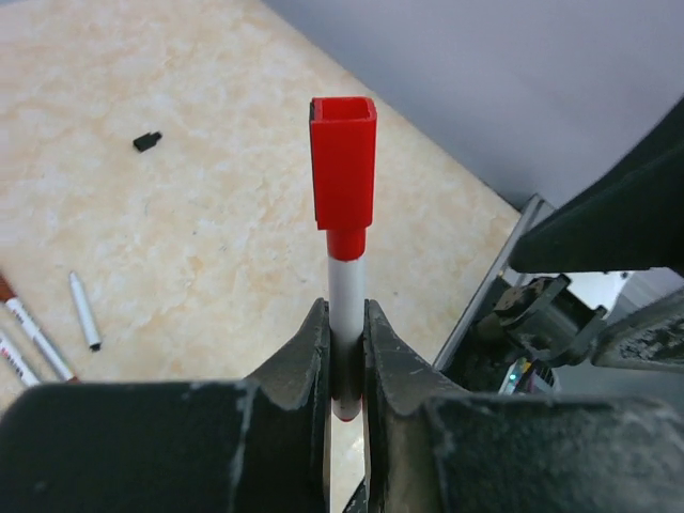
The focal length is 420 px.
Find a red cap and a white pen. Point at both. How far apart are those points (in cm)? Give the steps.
Red cap: pixel (343, 123), depth ≈ 7.0 cm
White pen: pixel (93, 339), depth ≈ 37.7 cm
Offset across the image ≈ 25.0 cm
Depth offset = 37.7 - 7.0 = 30.7 cm
Straight-line distance = √(offset across the image² + depth offset²) = √(25.0² + 30.7²) = 39.6 cm
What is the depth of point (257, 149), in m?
0.556
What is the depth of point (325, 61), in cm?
69.5
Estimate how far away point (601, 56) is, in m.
0.534
